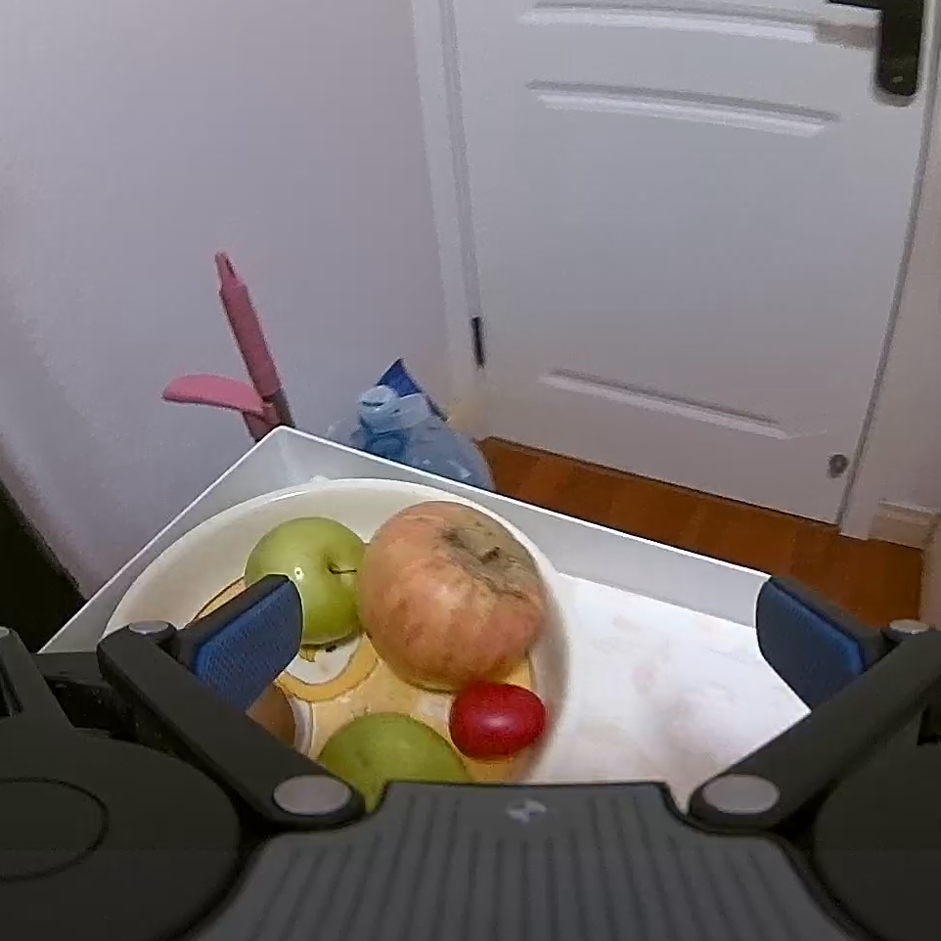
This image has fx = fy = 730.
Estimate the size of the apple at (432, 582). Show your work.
Actual span ≈ 7.1 cm
Edge pixels: (378, 529), (515, 665)
Apparent span = √((515 - 378)² + (665 - 529)²) = 193 px
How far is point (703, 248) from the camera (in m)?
1.14
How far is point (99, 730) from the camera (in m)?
0.07
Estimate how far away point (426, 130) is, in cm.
121.1
